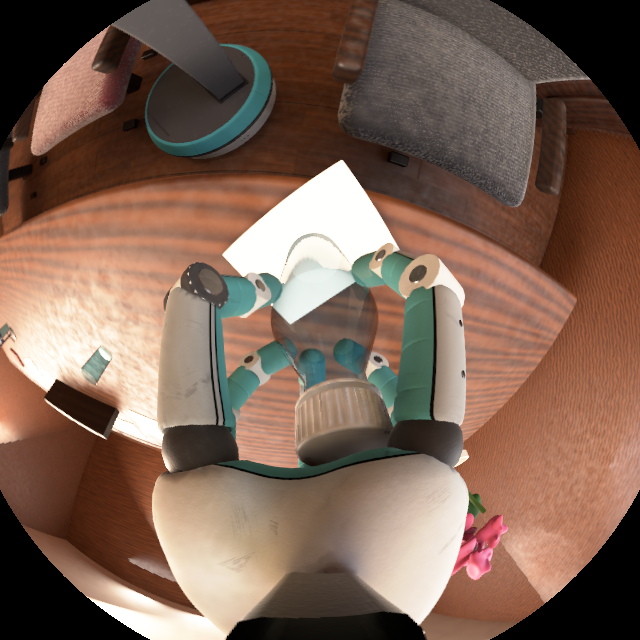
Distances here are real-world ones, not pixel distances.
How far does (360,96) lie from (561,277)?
77.66 inches

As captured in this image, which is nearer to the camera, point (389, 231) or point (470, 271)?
point (389, 231)

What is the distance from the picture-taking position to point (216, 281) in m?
0.067

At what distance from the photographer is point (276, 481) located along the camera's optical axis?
0.116ft

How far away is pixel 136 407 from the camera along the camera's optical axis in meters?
0.604

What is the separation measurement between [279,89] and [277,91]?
0.050 feet

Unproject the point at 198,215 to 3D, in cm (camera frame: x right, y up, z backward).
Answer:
(-19.6, 16.9, -28.7)

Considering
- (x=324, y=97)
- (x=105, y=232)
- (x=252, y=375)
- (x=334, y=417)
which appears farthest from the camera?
(x=324, y=97)

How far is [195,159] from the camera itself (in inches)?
30.35

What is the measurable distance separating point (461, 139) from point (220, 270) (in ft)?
2.310

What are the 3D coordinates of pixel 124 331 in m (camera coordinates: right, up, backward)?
(-0.501, -0.029, -0.401)

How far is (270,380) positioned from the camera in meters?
0.508

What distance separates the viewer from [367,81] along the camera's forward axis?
0.294 meters

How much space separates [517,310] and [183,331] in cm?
70.8

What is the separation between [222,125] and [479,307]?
103.3 centimetres

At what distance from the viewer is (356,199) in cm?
28.9

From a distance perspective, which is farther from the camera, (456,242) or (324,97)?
(324,97)

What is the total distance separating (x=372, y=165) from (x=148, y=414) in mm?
1504

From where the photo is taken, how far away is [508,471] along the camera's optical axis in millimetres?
1117

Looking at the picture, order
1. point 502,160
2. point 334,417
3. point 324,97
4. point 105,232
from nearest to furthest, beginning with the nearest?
point 334,417
point 105,232
point 502,160
point 324,97

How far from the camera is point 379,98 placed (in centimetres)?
32.2

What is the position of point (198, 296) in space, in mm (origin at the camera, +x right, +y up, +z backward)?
(-35, 7, -57)

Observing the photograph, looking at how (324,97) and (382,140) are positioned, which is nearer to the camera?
(382,140)
